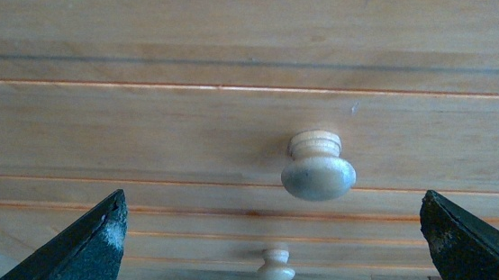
**Question:** Robot, how far forward along the gripper's pointing direction is the round knob at x=318, y=169 from your fingertips?
**Answer:** 13 millimetres.

**Question:** Sideways move to line up with the round knob at x=318, y=169, please.
**Answer:** Right: 17 millimetres.

